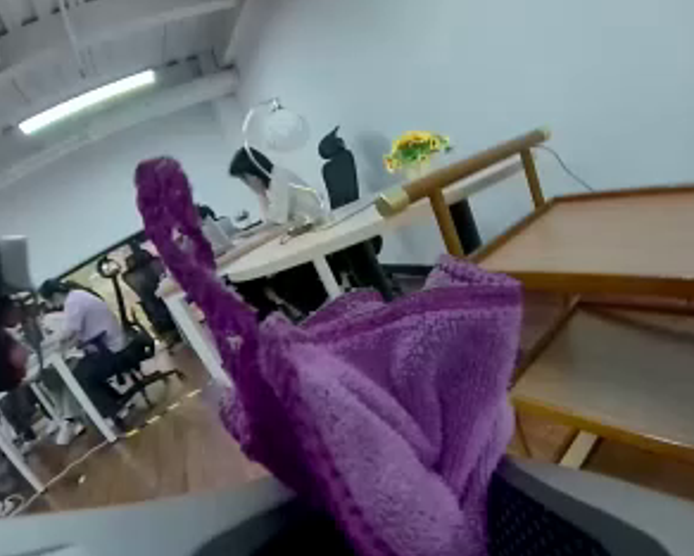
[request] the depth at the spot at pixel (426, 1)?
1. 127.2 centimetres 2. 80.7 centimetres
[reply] 1.
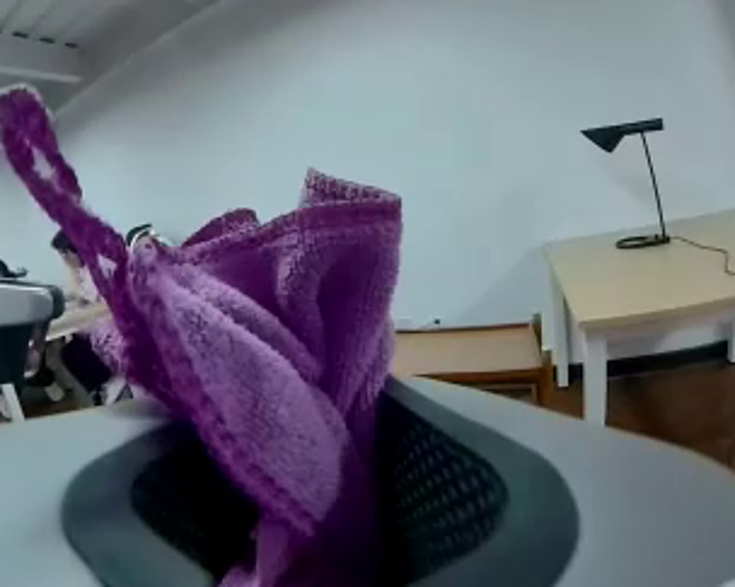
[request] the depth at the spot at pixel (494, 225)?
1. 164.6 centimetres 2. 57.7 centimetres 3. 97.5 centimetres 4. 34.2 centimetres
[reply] 1.
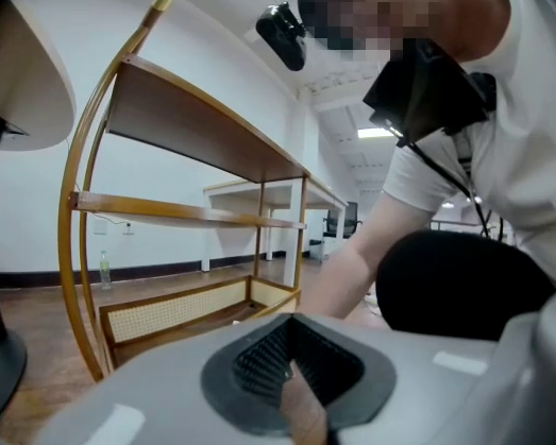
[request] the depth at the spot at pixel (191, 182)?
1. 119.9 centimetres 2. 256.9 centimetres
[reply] 1.
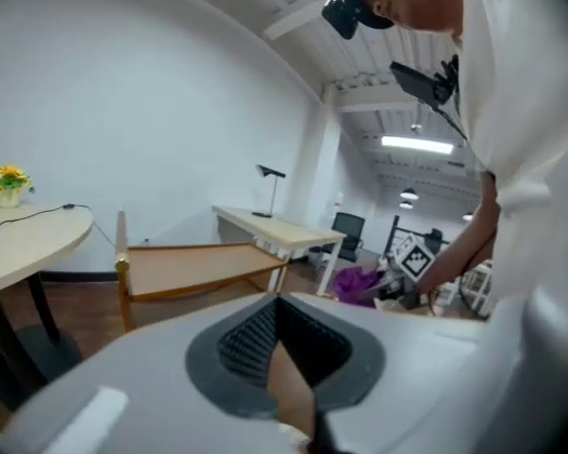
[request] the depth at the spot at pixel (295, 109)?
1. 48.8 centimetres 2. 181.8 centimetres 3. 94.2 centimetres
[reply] 2.
